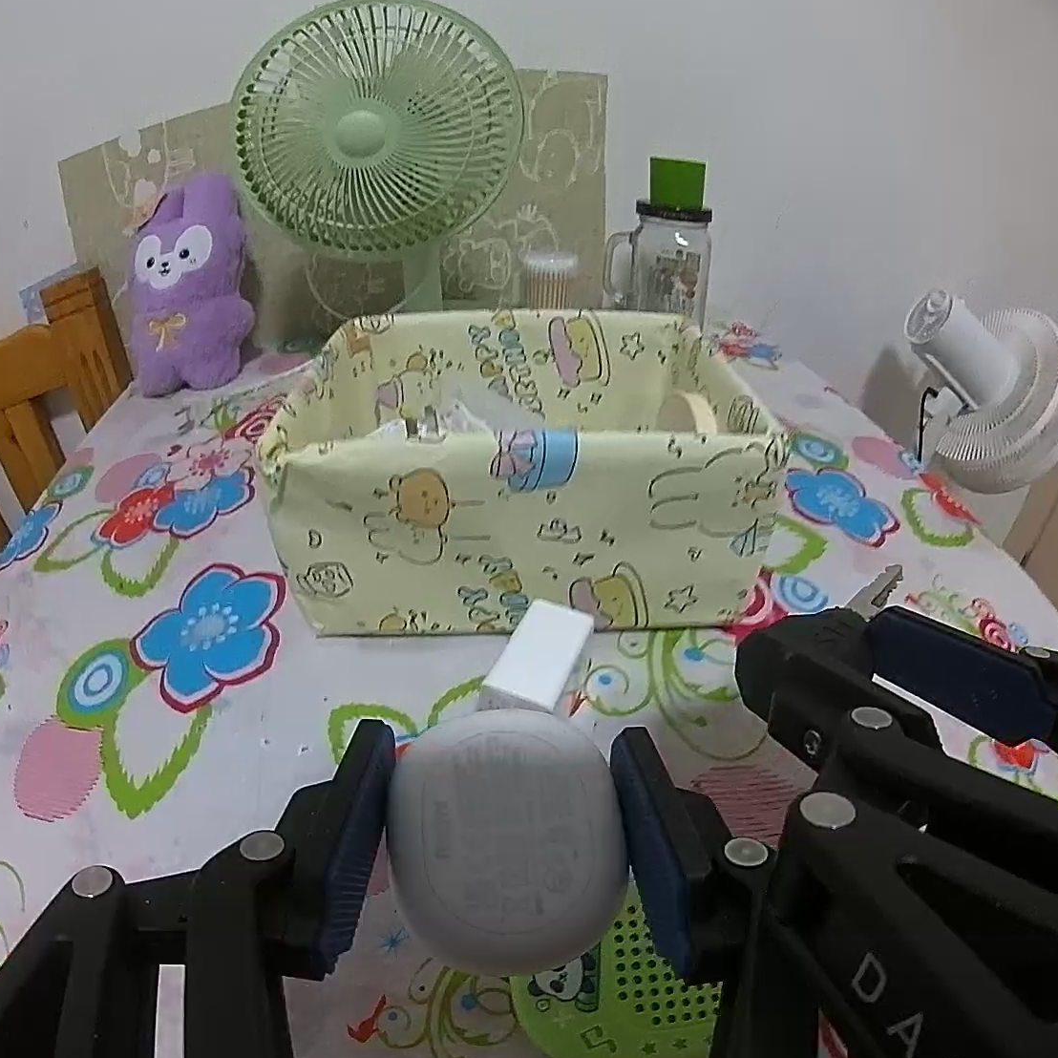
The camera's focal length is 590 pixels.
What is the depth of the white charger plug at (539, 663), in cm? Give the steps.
Real span ~ 2.7 cm
Opposite edges: (503, 650), (576, 676)
Span in the image = sqrt((576 - 503)**2 + (676 - 650)**2) = 77 px
Depth = focal length * real span / span in the image = 590 * 2.7 / 77 = 20.7 cm
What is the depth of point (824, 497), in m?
0.33
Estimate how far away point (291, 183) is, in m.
0.33
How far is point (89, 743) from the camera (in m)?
0.22
